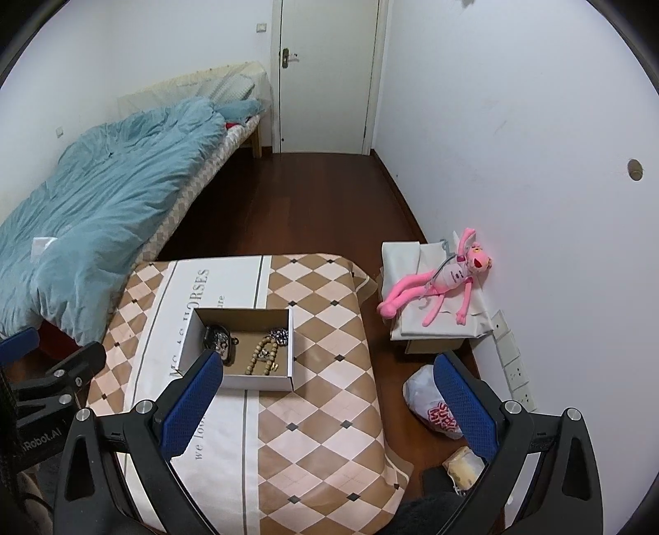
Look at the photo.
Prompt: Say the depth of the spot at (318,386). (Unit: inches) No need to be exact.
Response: 15 in

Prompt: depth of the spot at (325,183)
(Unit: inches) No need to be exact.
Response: 69 in

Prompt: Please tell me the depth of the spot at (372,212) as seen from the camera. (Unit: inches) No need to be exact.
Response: 60 in

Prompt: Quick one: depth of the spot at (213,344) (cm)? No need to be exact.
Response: 42 cm

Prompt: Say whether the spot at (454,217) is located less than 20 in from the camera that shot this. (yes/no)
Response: no

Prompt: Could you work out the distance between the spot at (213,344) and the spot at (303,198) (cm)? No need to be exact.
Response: 133 cm

